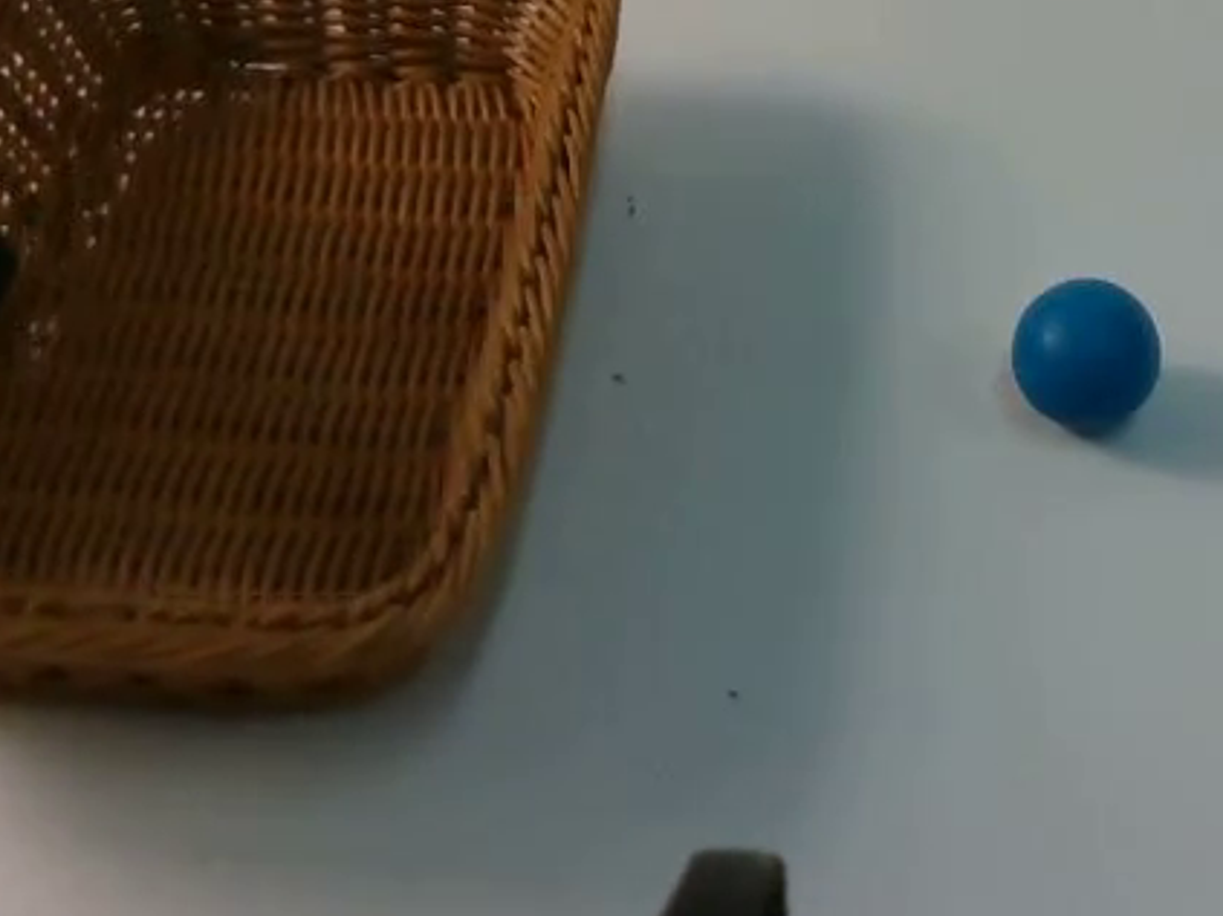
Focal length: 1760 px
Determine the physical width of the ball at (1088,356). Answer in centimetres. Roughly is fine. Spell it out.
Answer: Four centimetres.
